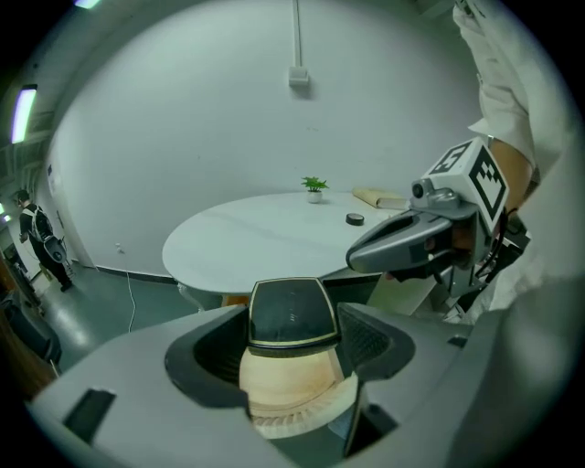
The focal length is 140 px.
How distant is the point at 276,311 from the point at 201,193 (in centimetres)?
86.3

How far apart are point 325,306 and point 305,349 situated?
0.111 feet

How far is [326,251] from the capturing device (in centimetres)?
25.5

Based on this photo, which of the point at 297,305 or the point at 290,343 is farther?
the point at 297,305

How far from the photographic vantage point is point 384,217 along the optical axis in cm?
40.4

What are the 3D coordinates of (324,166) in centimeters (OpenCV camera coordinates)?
(17.1, -36.9, 67.3)

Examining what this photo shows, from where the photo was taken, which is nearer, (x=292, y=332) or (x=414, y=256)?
(x=292, y=332)

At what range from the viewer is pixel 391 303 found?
2.026ft

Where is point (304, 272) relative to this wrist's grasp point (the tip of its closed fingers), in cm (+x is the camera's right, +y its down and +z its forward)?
(1.2, 0.3, 9.8)

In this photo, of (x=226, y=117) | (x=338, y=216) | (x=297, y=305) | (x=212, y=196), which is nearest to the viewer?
(x=297, y=305)

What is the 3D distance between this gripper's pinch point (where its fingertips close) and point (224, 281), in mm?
140

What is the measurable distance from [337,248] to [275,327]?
0.693 ft

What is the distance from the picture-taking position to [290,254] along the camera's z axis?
0.826 ft

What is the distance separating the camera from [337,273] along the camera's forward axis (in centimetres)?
21.0

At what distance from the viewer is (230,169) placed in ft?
2.161

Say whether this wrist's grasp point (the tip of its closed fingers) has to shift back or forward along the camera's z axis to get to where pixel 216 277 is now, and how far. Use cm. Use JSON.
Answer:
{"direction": "forward", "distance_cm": 9.0}

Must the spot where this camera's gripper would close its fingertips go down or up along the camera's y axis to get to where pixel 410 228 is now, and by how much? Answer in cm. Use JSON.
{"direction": "up", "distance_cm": 6.2}

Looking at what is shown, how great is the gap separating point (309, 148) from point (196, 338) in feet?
2.537

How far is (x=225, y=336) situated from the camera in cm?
6.1

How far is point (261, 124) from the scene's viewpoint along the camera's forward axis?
1.840ft

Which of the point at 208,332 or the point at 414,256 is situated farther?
the point at 414,256

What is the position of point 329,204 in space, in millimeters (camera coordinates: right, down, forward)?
(150, -127, 526)

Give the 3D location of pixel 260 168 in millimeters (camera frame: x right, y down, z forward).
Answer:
(-165, -354, 666)

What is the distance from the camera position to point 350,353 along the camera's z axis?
69mm

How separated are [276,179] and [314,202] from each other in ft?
0.968

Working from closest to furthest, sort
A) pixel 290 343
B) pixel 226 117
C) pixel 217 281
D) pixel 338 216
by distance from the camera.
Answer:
pixel 290 343 → pixel 217 281 → pixel 338 216 → pixel 226 117

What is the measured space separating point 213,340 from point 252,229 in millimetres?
308
